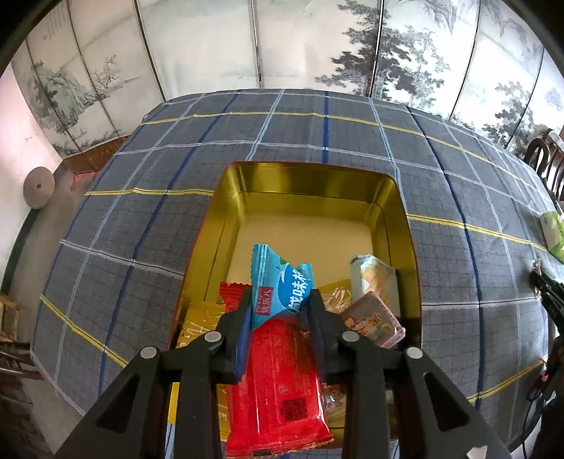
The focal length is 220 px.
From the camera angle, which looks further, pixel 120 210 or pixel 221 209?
pixel 120 210

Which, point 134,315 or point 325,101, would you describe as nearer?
point 134,315

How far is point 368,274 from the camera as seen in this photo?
0.153 metres

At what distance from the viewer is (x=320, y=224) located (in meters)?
0.228

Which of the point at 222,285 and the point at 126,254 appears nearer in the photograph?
the point at 222,285

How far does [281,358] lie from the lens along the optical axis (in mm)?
109

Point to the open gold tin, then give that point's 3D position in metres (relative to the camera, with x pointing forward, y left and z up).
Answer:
(310,180), at (0.222, -0.031, 0.062)

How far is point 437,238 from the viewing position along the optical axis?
0.212 metres

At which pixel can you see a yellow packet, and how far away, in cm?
(197, 325), 13.6 cm

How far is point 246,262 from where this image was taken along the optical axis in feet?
0.688

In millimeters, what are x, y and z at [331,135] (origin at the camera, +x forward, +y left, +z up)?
(315, -81, 169)

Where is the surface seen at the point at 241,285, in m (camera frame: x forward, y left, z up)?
(0.131, 0.024, -0.028)

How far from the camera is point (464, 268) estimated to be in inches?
7.45

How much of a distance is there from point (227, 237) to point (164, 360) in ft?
0.543

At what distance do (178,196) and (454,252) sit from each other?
1.169ft

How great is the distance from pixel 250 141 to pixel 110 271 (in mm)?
273

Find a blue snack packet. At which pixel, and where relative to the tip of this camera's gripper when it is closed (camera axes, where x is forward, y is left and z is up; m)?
(282, 290), offset (-0.022, -0.001, 0.009)

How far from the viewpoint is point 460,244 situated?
0.205 metres

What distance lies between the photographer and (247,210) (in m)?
0.240

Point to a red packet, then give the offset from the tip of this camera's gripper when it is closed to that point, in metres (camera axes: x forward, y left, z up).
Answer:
[282, 381], offset (-0.029, -0.001, -0.043)

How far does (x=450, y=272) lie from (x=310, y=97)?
0.424 meters
